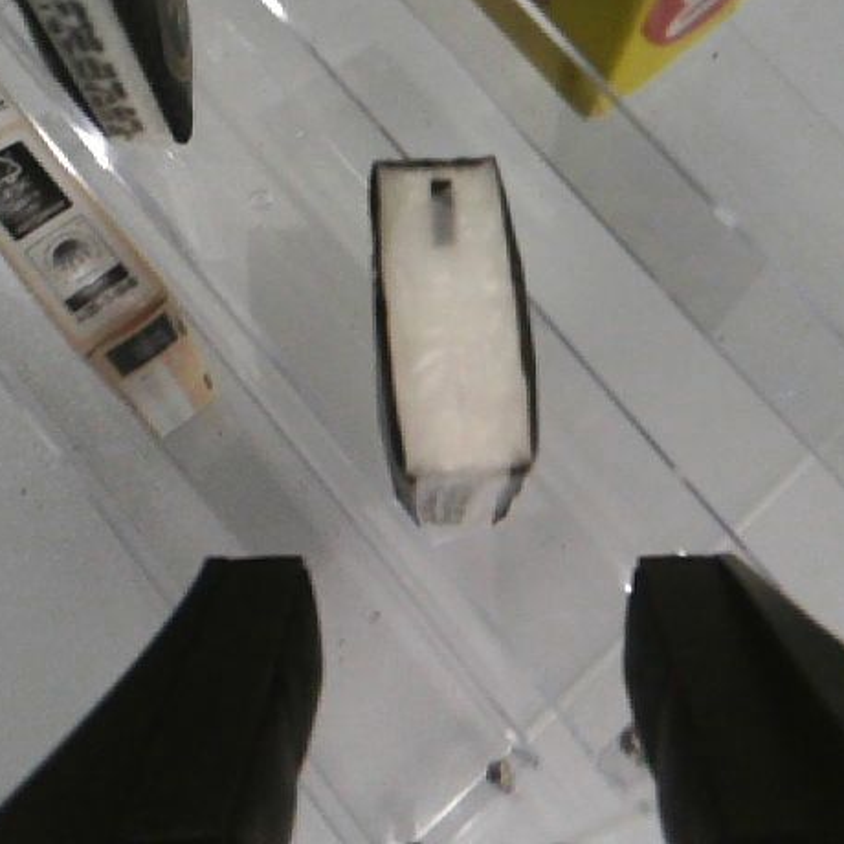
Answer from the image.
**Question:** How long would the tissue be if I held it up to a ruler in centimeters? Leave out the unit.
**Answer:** 6.7

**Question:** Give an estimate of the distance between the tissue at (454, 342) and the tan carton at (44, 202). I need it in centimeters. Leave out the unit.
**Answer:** 11.9

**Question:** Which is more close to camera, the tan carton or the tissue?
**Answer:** tissue

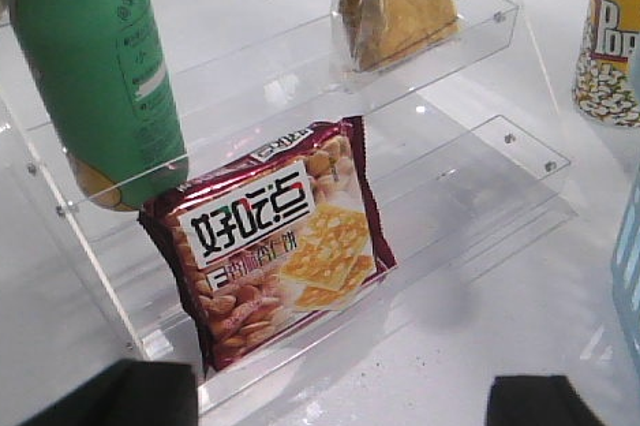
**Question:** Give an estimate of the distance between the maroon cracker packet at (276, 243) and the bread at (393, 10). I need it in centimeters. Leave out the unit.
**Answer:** 17.4

